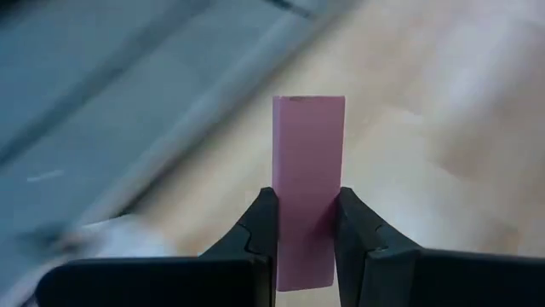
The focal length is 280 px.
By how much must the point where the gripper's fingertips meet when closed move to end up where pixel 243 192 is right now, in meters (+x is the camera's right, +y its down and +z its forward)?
(-0.047, 0.024, 0.221)

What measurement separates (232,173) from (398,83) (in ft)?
0.822

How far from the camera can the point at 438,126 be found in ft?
1.122

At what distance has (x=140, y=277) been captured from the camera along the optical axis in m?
0.034

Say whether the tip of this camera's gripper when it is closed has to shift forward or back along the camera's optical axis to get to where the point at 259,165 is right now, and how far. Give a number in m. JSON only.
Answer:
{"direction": "forward", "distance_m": 0.232}

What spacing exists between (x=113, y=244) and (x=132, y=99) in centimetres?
20.7

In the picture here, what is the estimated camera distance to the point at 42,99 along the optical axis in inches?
16.61

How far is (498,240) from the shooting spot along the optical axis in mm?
287

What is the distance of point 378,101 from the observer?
0.363 meters

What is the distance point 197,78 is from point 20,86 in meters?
0.295

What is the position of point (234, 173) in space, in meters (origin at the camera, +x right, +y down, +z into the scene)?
(-0.049, 0.022, 0.340)

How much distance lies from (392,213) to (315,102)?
260mm

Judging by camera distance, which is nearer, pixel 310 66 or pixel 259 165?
pixel 259 165

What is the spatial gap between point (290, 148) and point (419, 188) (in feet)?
0.911

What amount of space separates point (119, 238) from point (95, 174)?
0.097 meters

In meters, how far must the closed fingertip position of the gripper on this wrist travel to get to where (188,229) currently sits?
0.245

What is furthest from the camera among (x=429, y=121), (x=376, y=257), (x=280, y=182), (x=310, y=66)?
(x=310, y=66)

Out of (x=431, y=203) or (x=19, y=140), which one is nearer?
(x=431, y=203)

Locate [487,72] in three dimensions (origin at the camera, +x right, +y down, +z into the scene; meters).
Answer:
(0.286, -0.113, 0.366)

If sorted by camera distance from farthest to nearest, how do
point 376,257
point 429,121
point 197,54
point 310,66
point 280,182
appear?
point 197,54 > point 310,66 > point 429,121 > point 280,182 > point 376,257

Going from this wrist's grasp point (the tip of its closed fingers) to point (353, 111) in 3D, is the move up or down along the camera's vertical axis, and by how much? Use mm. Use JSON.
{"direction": "up", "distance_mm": 77}

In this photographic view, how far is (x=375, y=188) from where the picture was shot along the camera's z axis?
12.57 inches

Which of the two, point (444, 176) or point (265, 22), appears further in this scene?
point (265, 22)

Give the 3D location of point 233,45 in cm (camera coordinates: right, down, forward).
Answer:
(-6.2, -16.9, 42.2)

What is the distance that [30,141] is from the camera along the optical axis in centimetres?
39.4

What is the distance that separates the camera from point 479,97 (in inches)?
13.90

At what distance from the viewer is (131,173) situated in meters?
0.353
